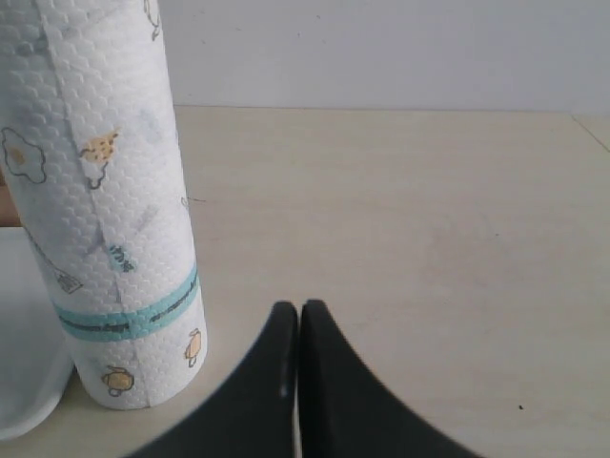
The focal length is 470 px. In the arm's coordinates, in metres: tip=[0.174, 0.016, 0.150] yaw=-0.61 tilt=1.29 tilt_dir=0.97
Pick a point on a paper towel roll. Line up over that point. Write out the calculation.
Paper towel roll: at (91, 166)
Where the gripper would land: below the image
Gap right in the image ≈ -0.089 m
Gap up in the image ≈ 0.096 m
Image right, in the arm's axes = (cos(yaw), sin(yaw)) = (cos(-0.61), sin(-0.61)) = (0.820, -0.573)
Image up, in the arm's axes = (-sin(yaw), cos(yaw)) = (0.573, 0.820)
Move = gap right * image right + gap up * image up = -0.089 * (0.820, -0.573) + 0.096 * (0.573, 0.820) = (-0.018, 0.130) m
Target = tip + move = (0.174, 0.016) + (-0.018, 0.130) = (0.156, 0.146) m
Distance to move = sqrt((-0.018)^2 + 0.130^2) = 0.131 m
Lined up already (within 0.02 m)? 0.131 >= 0.02, so no
